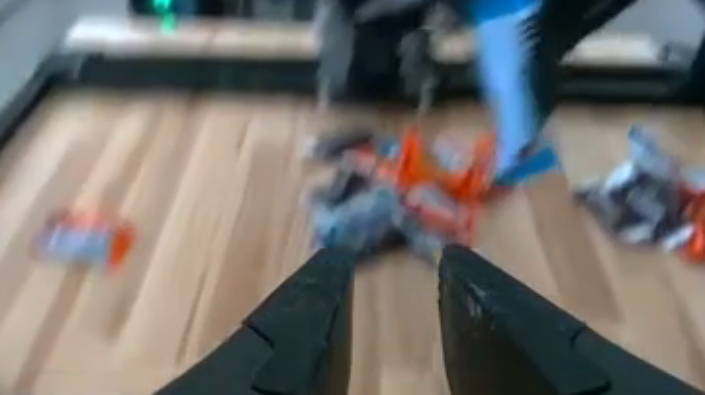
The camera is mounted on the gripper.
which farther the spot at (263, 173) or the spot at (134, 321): The spot at (263, 173)
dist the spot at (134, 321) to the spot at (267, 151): 0.226 m
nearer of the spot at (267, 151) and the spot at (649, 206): The spot at (649, 206)
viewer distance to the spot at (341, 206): 0.541 m
